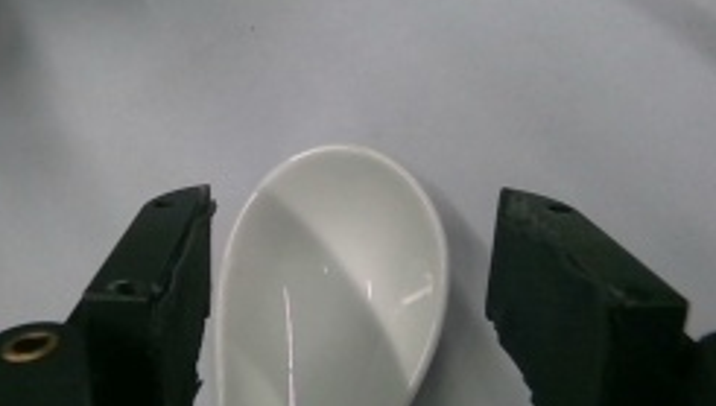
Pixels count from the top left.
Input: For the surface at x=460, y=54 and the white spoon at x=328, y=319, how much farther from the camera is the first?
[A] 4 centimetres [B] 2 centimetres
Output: [A]
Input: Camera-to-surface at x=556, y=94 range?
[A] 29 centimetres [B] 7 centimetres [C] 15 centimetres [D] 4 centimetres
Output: [C]
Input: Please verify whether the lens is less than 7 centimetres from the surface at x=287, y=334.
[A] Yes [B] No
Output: [B]
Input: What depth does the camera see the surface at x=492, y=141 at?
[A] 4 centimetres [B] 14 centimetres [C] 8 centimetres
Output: [B]
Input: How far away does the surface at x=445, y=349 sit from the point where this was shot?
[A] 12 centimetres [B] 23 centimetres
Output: [A]
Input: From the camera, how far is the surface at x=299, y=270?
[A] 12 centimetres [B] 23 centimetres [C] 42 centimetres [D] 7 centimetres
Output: [A]
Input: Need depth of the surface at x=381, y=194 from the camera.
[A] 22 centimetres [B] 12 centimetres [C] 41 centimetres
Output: [B]
